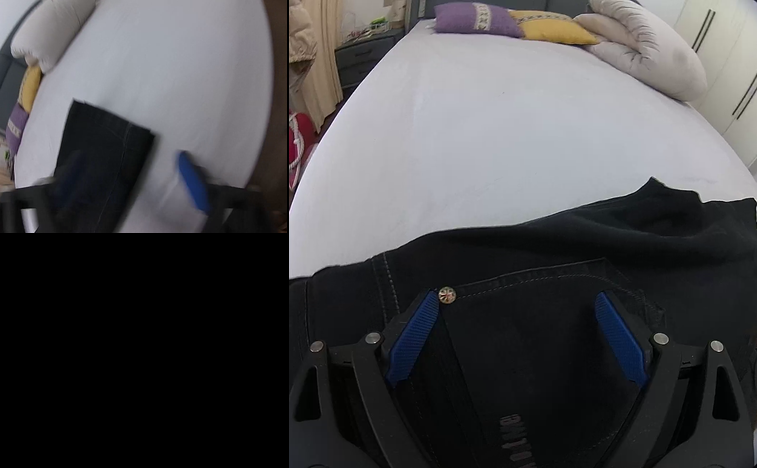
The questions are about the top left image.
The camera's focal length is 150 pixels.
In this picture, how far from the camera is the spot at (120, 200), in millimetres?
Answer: 156 millimetres
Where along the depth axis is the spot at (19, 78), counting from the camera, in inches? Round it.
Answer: 56 inches
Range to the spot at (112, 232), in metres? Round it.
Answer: 0.15 metres
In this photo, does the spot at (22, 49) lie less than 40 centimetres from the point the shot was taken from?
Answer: no
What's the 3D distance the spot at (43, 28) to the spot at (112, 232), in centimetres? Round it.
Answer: 99 centimetres
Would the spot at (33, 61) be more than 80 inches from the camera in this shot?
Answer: no
